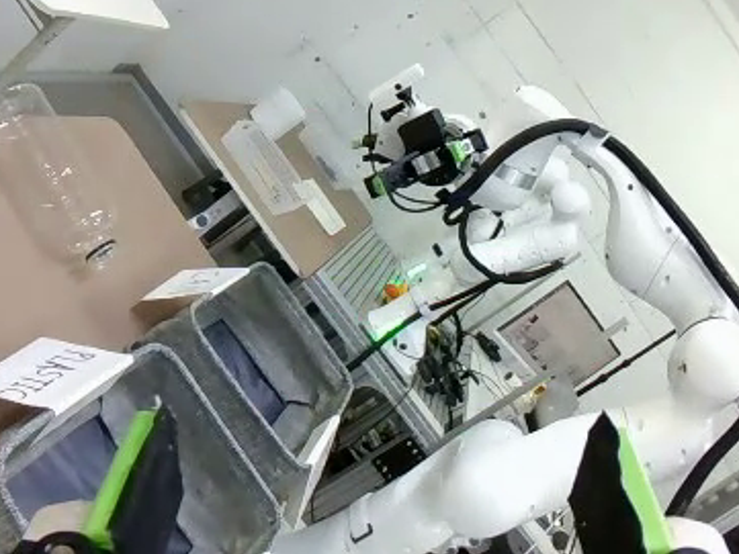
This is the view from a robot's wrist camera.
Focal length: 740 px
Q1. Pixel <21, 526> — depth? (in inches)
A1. 16.5 inches.

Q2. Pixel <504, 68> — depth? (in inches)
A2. 123.5 inches.

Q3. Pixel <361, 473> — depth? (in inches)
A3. 88.6 inches.

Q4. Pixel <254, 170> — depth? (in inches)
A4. 80.2 inches.

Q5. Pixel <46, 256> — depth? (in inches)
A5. 30.2 inches.

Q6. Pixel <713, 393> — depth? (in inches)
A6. 30.6 inches.

